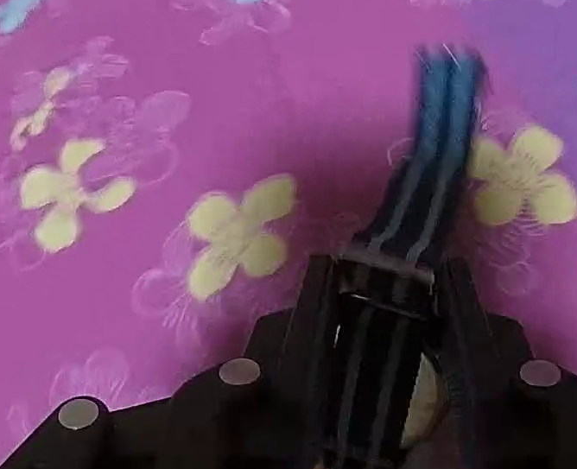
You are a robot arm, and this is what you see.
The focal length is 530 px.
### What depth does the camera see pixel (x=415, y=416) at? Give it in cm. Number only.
14.1

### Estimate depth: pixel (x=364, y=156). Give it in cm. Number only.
16.7

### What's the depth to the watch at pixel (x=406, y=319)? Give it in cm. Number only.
12.1

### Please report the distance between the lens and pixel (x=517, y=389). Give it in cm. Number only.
7.5

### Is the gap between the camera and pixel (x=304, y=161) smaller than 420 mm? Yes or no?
yes

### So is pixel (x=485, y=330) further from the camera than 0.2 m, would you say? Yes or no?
no

